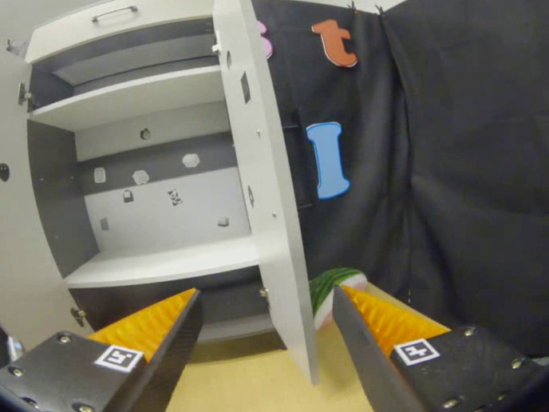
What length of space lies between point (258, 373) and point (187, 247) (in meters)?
0.440

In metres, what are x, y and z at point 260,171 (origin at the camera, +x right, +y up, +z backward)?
(-0.016, 0.047, -0.300)

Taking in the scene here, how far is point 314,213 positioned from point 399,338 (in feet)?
2.871

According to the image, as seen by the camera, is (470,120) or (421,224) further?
(421,224)

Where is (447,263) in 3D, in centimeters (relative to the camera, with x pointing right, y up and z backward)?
(78.9, -31.2, -95.8)

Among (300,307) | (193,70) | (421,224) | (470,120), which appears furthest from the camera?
(421,224)

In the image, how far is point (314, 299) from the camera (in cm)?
71.9

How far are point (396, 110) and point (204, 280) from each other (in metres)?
1.112

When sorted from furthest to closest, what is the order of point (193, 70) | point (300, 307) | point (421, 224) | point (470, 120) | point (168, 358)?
point (421, 224) > point (470, 120) > point (193, 70) > point (300, 307) > point (168, 358)

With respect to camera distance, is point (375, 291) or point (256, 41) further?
point (375, 291)

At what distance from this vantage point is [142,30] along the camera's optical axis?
15.76 inches

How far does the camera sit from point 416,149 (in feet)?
3.342

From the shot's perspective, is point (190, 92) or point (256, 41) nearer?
point (256, 41)

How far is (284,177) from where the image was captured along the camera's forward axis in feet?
0.795

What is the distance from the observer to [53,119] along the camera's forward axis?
16.56 inches

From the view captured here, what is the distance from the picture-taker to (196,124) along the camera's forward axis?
71.4 cm

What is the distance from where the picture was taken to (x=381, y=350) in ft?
0.259

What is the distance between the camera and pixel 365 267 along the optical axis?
1.064m

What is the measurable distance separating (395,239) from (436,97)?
742mm

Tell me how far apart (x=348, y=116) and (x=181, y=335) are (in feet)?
3.322

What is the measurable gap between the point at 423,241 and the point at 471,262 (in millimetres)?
290

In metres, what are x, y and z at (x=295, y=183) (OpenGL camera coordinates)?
(0.076, 0.092, -0.912)

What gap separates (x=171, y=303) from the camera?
5.07 inches
